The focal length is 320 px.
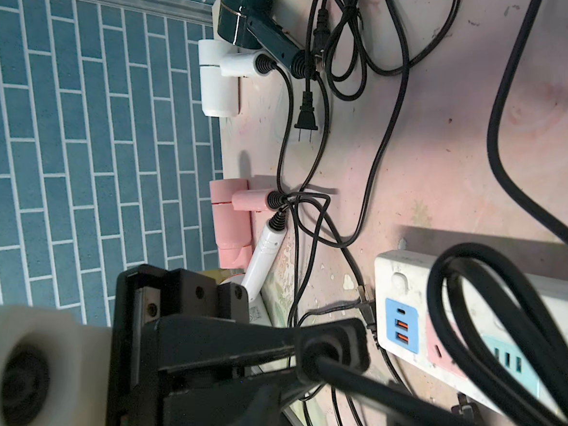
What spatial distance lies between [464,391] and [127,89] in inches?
30.89

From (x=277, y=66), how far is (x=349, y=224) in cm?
23.3

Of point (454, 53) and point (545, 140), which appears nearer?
point (545, 140)

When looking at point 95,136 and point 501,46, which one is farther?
point 95,136

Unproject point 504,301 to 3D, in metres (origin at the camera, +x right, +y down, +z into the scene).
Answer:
(0.053, 0.020, 0.072)

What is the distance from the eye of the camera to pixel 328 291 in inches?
15.76

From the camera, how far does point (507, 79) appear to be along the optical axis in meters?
0.18

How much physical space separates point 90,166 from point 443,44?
715 millimetres

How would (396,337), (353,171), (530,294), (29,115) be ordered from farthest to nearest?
1. (29,115)
2. (353,171)
3. (396,337)
4. (530,294)

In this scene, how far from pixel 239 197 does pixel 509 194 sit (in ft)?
1.40

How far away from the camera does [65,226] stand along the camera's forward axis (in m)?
0.72

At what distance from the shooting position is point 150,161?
76.9 centimetres

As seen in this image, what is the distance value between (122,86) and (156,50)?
0.343 feet

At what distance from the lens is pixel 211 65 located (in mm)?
572

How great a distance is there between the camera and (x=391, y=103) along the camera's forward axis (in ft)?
0.91

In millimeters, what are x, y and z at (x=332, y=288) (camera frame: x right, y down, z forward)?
(62, 85, 391)

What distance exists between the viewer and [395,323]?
254 millimetres

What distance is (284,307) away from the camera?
0.53 m

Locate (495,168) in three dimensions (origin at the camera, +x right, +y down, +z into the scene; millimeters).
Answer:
(135, -26, 191)

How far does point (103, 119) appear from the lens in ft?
2.38

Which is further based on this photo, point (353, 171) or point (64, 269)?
point (64, 269)

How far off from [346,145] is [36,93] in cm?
64.5

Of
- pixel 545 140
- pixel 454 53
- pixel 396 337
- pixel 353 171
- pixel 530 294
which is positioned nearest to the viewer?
pixel 530 294
